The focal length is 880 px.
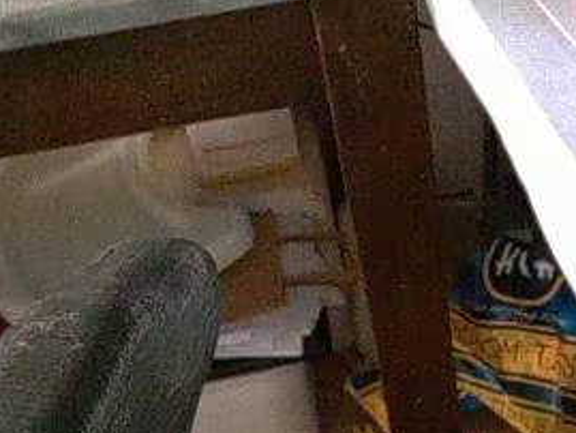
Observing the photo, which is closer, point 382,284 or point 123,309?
point 123,309

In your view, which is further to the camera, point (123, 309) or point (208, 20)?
point (208, 20)

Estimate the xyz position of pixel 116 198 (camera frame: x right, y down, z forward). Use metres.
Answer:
(-0.206, -0.022, 1.117)

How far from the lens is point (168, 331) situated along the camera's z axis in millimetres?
87

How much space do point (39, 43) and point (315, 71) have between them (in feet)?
0.517

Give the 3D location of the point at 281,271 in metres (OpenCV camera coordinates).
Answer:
(-0.004, 0.061, 0.993)

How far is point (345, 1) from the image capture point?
1.660 feet

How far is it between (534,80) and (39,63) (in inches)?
12.24

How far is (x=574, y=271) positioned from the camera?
0.889ft

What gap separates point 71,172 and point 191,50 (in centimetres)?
69.1

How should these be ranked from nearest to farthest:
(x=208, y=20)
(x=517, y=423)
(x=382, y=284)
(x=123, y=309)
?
(x=123, y=309), (x=208, y=20), (x=382, y=284), (x=517, y=423)

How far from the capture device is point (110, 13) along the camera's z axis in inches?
19.31

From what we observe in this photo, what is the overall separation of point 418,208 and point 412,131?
0.204 feet

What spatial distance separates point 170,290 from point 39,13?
436mm

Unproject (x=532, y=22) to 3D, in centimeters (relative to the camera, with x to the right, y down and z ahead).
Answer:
(10.6, -8.5, 37.1)

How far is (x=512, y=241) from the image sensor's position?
0.994m

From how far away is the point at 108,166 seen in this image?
46.35 inches

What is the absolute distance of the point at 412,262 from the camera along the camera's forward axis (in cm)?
62.6

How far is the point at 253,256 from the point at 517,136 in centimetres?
70.3

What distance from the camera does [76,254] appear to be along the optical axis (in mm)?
1046

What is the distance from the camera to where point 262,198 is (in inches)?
42.26

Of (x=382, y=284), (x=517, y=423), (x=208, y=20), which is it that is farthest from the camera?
(x=517, y=423)
